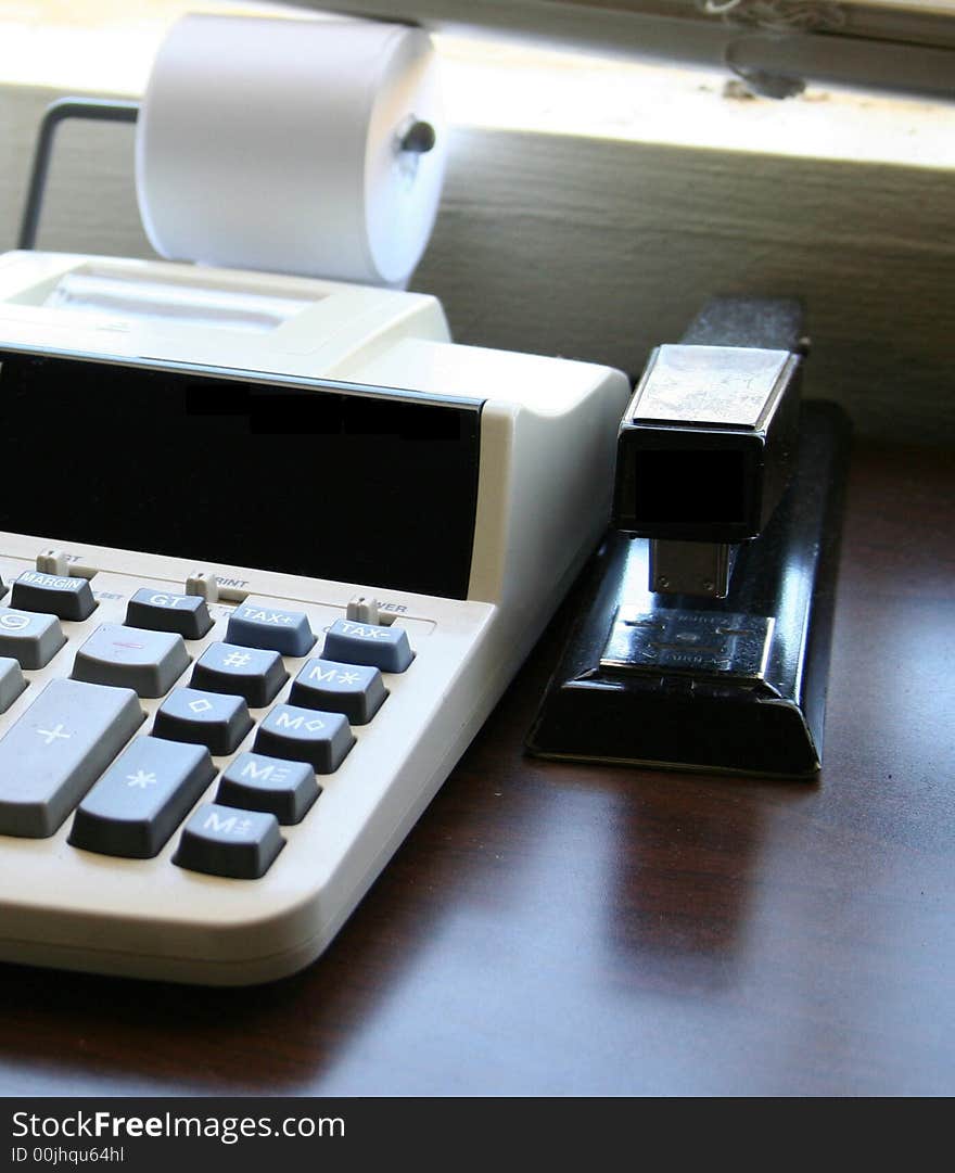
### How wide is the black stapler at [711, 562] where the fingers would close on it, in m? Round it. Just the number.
0.05

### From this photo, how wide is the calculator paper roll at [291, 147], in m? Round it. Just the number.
0.06

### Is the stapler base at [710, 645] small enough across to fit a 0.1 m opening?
yes

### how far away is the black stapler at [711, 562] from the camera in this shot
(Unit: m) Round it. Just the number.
0.45

